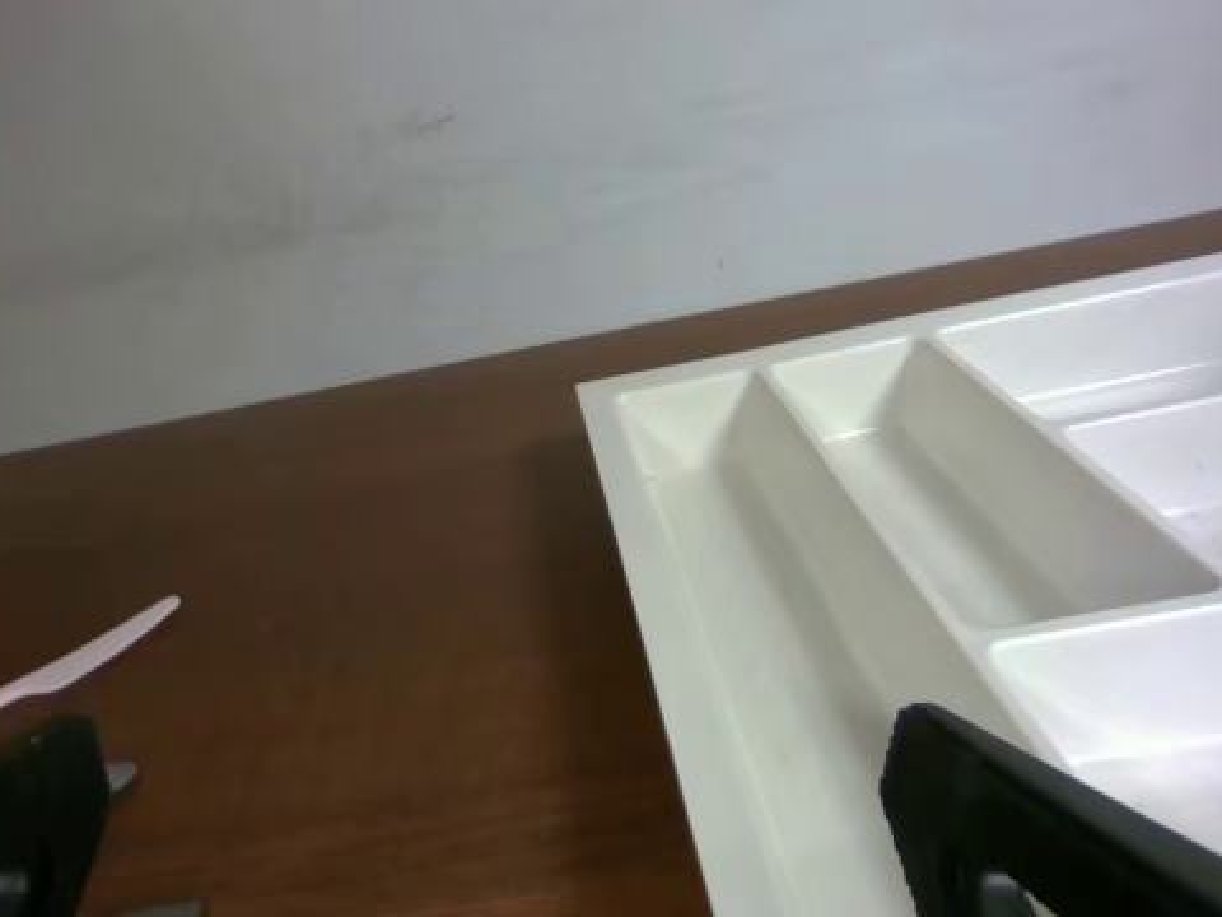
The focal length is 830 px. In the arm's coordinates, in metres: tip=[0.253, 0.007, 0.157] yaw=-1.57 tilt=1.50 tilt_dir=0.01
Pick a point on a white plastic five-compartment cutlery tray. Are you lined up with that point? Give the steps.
White plastic five-compartment cutlery tray: at (961, 505)
Going straight down, the gripper lands: below the image
Error right in the image ≈ 0.175 m
Error up in the image ≈ 0.242 m
Image right, in the arm's axes = (cos(yaw), sin(yaw)) = (cos(-1.57), sin(-1.57)) = (0.001, -1.000)
Image up, in the arm's axes = (-sin(yaw), cos(yaw)) = (1.000, 0.001)
Move = error right × image right + error up × image up = 0.175 × (0.001, -1.000) + 0.242 × (1.000, 0.001) = (0.242, -0.175) m
Target = tip + move = (0.253, 0.007) + (0.242, -0.175) = (0.495, -0.168) m
Distance to move = √(0.242² + (-0.175)²) = 0.299 m
Lined up (within 0.02 m)? 0.299 ≥ 0.02, so no
